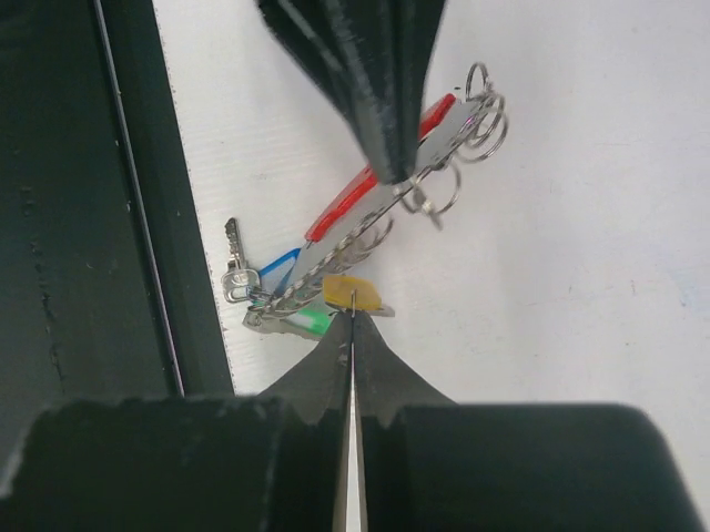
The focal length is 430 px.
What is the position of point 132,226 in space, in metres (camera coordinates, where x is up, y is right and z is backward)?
(0.028, -0.137, -0.264)

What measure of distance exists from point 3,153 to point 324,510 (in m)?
0.302

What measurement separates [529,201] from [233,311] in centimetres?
20.2

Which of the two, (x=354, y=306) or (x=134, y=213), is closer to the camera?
(x=354, y=306)

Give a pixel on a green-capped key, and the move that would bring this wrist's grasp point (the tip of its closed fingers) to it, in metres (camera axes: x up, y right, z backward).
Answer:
(311, 324), offset (-0.015, -0.026, -0.117)

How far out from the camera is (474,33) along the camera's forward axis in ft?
0.913

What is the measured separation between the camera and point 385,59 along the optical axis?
0.419 ft

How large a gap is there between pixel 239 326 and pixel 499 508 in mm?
254

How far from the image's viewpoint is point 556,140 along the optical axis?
28.1 centimetres

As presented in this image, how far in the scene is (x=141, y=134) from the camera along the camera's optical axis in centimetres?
26.6

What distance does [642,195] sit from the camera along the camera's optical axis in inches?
11.22

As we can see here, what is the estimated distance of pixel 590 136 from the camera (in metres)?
0.283

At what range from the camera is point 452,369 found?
27.6 cm

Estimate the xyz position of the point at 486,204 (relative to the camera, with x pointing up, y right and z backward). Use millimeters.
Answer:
(44, 84, -278)

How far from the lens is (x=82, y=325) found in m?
0.260

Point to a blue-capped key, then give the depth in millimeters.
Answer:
(272,272), 268 millimeters

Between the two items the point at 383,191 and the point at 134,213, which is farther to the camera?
the point at 134,213

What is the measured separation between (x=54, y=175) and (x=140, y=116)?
6.2 centimetres

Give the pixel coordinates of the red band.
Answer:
[344, 205]

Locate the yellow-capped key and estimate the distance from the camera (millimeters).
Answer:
(353, 295), 152 millimeters

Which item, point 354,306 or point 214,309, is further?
point 214,309
